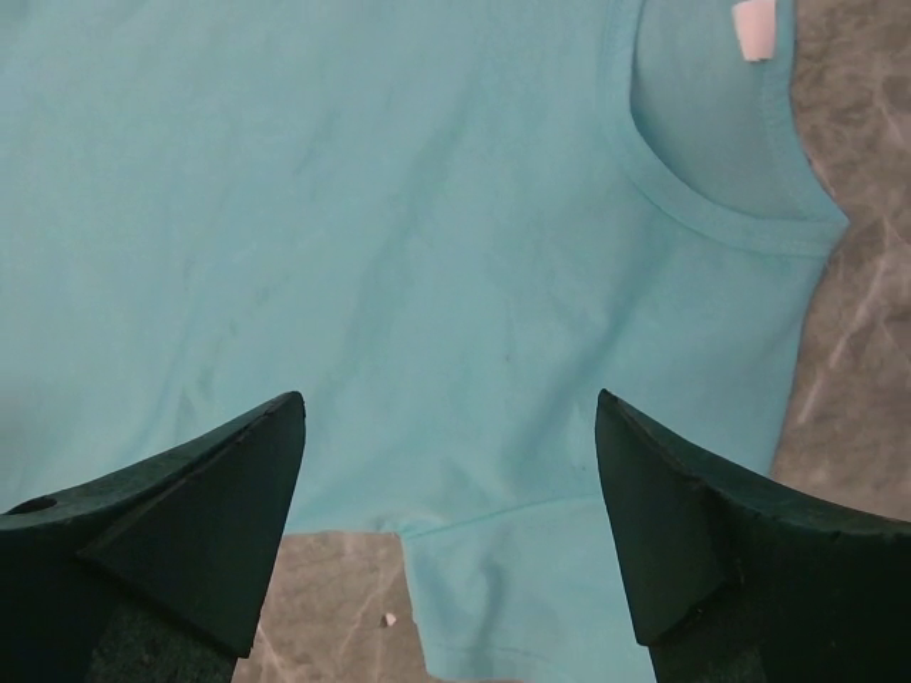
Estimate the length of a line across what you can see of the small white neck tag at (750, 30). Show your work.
True size ≈ 1.7 cm
Edges: (735, 30), (775, 30)
Apparent size = 775 − 735 = 40 px
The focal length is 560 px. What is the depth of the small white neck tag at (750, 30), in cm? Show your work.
Distance from the camera = focal length × true size ÷ apparent size = 560 × 1.7 ÷ 40 = 23.8 cm
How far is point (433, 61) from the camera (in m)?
0.290
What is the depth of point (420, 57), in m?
0.292
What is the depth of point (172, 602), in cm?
8.4
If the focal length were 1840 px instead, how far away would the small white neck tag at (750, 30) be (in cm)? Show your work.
Distance from the camera = focal length × true size ÷ apparent size = 1840 × 1.7 ÷ 40 = 78.2 cm
